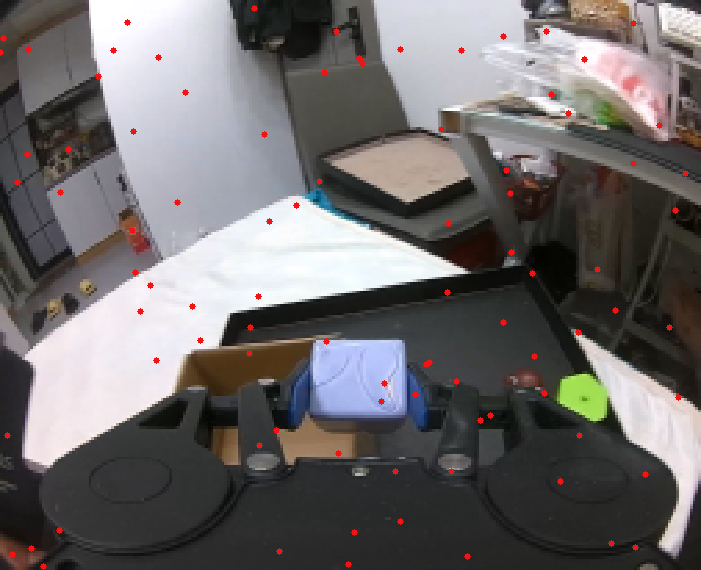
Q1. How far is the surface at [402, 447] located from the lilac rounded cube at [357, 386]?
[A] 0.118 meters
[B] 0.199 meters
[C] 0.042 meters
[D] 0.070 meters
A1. [B] 0.199 meters

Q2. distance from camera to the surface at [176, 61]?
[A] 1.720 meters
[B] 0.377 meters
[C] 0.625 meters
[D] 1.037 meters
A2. [D] 1.037 meters

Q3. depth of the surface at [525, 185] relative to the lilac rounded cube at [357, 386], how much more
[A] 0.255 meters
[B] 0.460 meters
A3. [B] 0.460 meters

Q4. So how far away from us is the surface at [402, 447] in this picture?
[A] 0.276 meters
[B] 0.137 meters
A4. [A] 0.276 meters

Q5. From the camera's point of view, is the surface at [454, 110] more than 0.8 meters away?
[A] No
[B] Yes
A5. [A] No

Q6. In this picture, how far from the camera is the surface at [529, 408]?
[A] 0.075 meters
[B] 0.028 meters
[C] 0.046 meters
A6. [A] 0.075 meters

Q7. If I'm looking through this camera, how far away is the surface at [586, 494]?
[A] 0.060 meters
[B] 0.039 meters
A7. [B] 0.039 meters

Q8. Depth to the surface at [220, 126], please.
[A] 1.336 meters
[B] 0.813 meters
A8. [A] 1.336 meters

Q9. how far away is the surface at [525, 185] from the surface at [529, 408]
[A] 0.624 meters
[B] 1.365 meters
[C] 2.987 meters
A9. [A] 0.624 meters

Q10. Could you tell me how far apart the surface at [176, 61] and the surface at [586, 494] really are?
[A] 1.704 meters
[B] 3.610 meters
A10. [A] 1.704 meters

